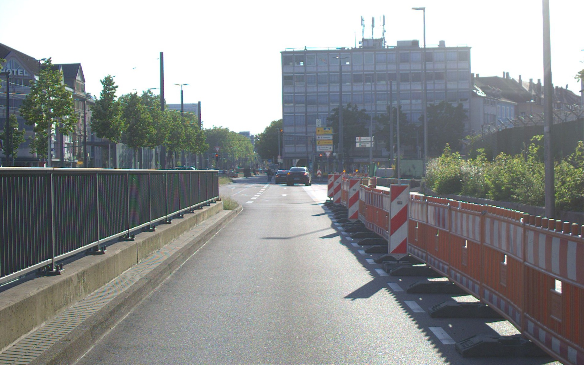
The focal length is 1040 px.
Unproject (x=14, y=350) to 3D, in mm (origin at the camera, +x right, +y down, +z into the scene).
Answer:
(-1992, 1232, 7530)

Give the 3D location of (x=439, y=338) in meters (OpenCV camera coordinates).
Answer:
(1.31, 1.40, 9.17)

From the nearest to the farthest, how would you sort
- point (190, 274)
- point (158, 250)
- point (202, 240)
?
point (190, 274) < point (158, 250) < point (202, 240)

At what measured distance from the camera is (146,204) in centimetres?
1603

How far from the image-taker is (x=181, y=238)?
18963 mm

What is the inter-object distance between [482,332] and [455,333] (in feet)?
0.81

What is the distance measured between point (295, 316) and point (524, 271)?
2.72 meters

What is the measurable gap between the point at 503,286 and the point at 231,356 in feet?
9.63

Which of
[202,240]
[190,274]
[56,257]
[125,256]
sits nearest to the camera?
[56,257]

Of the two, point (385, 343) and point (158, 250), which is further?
point (158, 250)

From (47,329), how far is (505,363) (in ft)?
12.2

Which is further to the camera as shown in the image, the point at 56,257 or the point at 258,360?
the point at 56,257

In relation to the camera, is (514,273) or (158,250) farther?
(158,250)

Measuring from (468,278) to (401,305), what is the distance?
0.89m

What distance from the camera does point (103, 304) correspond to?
1026 cm

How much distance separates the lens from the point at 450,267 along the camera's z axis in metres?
13.2

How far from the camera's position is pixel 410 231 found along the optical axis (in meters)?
15.6

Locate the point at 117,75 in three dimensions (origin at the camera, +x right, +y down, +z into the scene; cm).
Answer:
(-815, -486, 4937)

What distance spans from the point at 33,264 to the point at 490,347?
3947 mm

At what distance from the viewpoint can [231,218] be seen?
1115 inches

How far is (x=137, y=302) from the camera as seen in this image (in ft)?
36.2

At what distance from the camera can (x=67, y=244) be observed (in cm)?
1043

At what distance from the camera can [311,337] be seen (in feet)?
30.4
